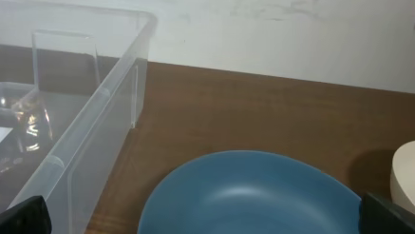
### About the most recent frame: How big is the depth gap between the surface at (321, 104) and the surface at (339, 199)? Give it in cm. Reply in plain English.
24.3 cm behind.

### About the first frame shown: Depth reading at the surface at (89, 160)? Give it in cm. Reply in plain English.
24.2 cm from the camera.

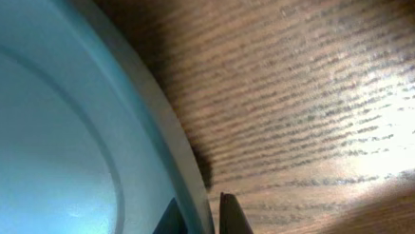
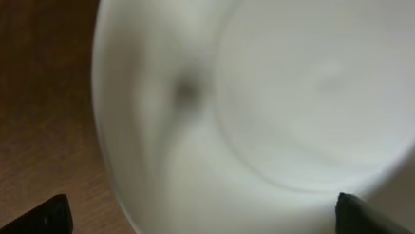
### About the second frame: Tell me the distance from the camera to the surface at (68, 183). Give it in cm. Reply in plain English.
11.0 cm, roughly.

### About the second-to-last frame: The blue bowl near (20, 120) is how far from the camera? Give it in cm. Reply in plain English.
It's roughly 10.1 cm from the lens.

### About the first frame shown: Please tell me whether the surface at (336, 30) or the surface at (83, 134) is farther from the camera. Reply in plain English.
That's the surface at (336, 30).

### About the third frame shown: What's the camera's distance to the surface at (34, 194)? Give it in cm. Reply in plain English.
Its depth is about 14.2 cm.

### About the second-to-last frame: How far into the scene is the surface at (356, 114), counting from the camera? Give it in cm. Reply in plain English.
9.2 cm or so.

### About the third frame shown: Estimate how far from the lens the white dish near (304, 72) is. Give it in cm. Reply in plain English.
The white dish near (304, 72) sits about 14.9 cm away.

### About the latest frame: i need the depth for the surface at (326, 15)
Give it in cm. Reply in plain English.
Estimated at 14.5 cm.

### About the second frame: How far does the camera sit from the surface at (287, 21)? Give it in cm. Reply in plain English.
Estimated at 8.2 cm.

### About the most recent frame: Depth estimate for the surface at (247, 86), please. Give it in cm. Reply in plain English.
I'd estimate 14.7 cm.

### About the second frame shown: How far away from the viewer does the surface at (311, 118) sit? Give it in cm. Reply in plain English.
Its depth is about 9.3 cm.

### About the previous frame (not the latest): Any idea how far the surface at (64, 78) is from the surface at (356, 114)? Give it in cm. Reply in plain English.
About 8.8 cm apart.

